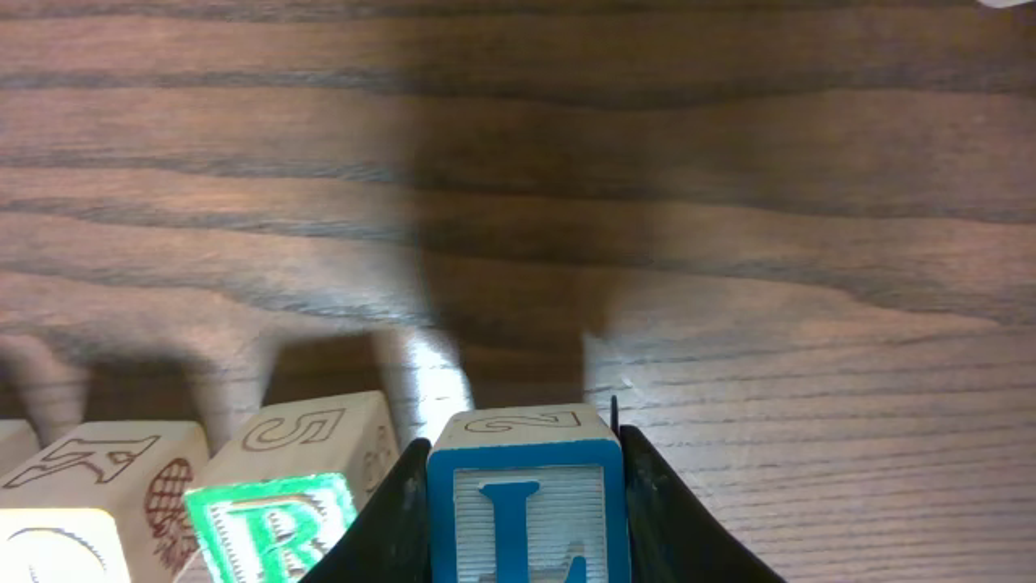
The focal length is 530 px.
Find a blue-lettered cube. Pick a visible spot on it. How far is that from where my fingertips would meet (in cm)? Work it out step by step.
Where the fingertips would meet: pixel (511, 481), depth ~ 9.5 cm
Blue-lettered cube: pixel (526, 491), depth ~ 8.0 cm
Forward = object depth - fingertip depth = 8.0 - 9.5 = -1.5 cm
Right of the fingertips ~ 0.2 cm
Down from the fingertips ~ -0.4 cm
Distance = sqrt(forward**2 + right**2 + down**2) = sqrt((-1.5)**2 + 0.2**2 + (-0.4)**2) = 1.6 cm
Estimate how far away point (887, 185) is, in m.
0.106
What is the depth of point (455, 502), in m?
0.080
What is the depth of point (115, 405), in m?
0.120
